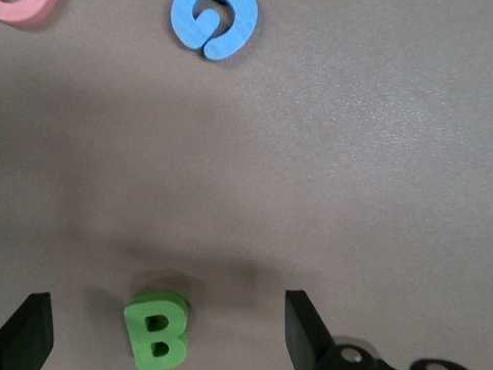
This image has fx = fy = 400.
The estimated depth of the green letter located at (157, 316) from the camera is 16.5 cm.
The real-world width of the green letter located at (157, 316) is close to 2.3 cm.
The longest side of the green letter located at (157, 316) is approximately 3.3 cm.
